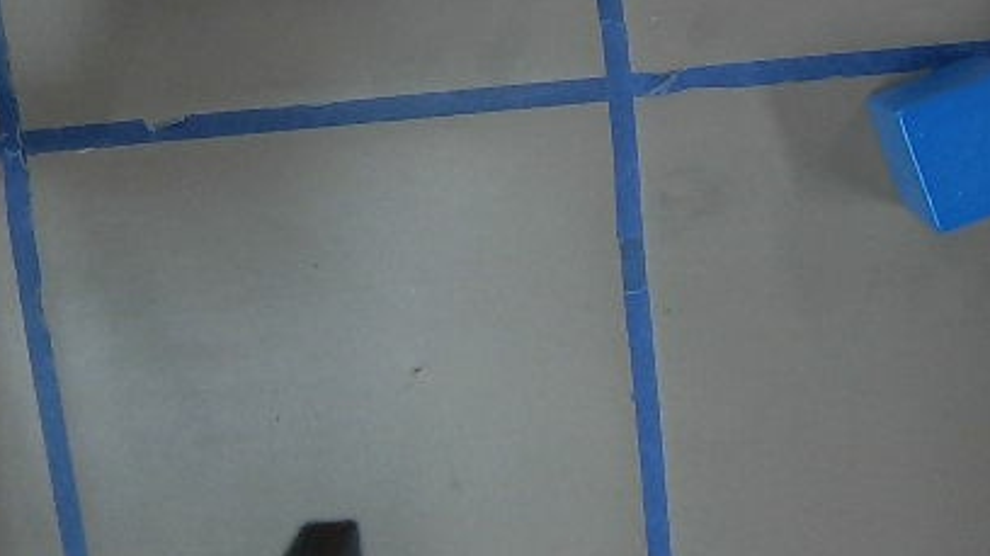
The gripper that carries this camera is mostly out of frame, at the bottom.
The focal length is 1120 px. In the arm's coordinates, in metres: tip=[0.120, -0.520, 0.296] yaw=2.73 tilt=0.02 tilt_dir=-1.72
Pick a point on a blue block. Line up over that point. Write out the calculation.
Blue block: pixel (962, 132)
Where the gripper would land: (650, 223)
Gap right in the image ≈ 0.110 m
Gap up in the image ≈ 0.039 m
Image right, in the arm's axes = (cos(yaw), sin(yaw)) = (cos(2.73), sin(2.73)) = (-0.916, 0.400)
Image up, in the arm's axes = (-sin(yaw), cos(yaw)) = (-0.400, -0.916)
Move = gap right × image right + gap up × image up = 0.110 × (-0.916, 0.400) + 0.039 × (-0.400, -0.916) = (-0.116, 0.008) m
Goal = tip + move = (0.120, -0.520) + (-0.116, 0.008) = (0.004, -0.512) m
Distance to move = √((-0.116)² + 0.008²) = 0.116 m
Lined up before the move (within 0.02 m)? 0.116 ≥ 0.02, so no
